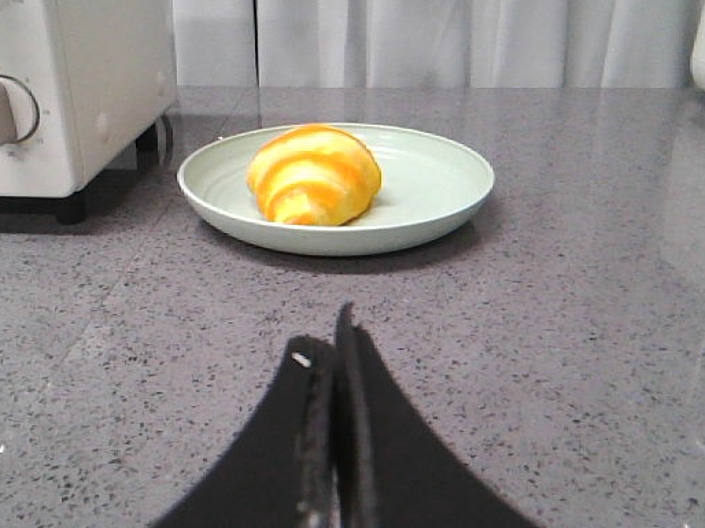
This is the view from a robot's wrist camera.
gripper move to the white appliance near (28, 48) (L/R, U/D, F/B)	left: 15.4 centimeters, up: 2.1 centimeters, forward: 25.6 centimeters
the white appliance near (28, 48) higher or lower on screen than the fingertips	higher
